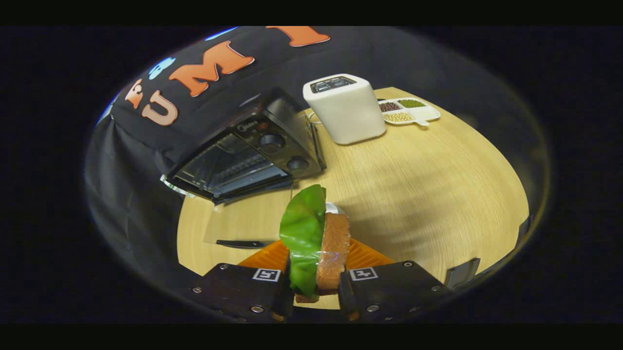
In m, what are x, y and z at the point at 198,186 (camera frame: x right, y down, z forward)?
(-0.312, 0.015, 0.342)

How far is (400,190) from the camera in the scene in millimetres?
213

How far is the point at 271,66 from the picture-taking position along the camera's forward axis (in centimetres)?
45.6

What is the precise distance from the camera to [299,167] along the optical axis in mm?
255

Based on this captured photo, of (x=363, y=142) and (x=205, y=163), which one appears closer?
(x=363, y=142)

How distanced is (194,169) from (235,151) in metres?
0.170

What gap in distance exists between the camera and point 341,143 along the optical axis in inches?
12.02

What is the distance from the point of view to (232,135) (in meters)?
0.187

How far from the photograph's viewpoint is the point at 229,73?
44.4cm

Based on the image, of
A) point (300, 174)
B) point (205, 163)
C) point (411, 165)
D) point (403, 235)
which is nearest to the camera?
point (403, 235)

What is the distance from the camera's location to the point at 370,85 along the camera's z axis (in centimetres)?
19.5

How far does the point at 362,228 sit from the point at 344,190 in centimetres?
7.9

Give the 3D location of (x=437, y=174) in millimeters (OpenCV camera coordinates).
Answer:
(188, -13, 194)

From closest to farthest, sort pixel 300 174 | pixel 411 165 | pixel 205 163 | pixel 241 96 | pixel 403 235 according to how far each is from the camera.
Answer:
pixel 403 235, pixel 411 165, pixel 300 174, pixel 205 163, pixel 241 96

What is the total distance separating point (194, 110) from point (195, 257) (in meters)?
0.791

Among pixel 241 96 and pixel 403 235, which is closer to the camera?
pixel 403 235

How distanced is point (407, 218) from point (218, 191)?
45.7cm

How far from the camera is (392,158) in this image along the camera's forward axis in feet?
0.816

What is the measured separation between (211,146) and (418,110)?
42.0cm

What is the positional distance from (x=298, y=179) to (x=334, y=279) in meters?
0.261

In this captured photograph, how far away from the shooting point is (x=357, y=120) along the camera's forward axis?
25.3 centimetres

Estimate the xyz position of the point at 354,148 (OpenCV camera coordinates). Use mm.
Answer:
(76, -75, 300)

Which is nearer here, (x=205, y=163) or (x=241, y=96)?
(x=205, y=163)
